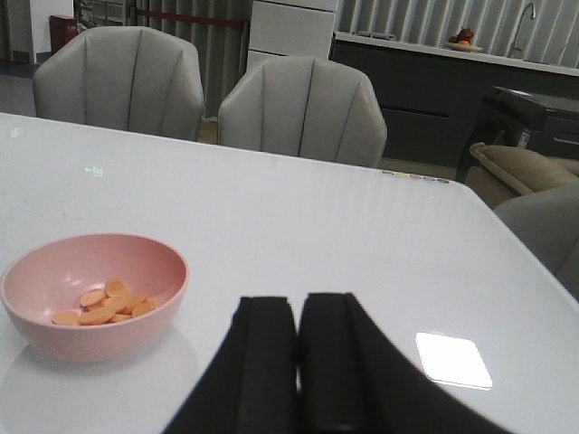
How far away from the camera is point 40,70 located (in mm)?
1230

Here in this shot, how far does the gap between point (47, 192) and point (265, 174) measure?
1.112 ft

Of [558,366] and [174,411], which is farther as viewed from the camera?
[558,366]

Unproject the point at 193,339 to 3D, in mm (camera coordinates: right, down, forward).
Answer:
(-79, 112, 377)

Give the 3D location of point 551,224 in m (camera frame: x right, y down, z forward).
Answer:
(0.409, 0.028, 0.695)

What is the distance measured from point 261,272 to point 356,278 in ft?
0.363

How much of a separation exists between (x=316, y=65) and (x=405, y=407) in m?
1.339

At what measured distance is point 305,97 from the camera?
131.8cm

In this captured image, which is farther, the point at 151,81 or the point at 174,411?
the point at 151,81

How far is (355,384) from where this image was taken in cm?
7.8

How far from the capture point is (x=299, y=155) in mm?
1342

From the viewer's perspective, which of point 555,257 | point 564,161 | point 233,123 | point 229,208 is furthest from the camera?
point 564,161

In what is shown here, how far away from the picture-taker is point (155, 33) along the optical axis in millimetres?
1356

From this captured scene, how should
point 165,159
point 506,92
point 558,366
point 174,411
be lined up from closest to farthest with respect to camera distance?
point 174,411 → point 558,366 → point 165,159 → point 506,92

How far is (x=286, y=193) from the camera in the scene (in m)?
0.718

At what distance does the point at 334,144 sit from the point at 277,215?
27.91 inches

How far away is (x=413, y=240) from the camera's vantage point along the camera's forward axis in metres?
0.623

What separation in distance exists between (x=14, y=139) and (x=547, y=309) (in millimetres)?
832

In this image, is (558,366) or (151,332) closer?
(151,332)

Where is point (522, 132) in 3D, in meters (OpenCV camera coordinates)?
(0.891, -0.280, 1.701)

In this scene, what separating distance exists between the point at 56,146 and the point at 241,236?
1.369 ft

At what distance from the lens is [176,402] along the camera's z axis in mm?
319

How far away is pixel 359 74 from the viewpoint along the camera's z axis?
1308 millimetres
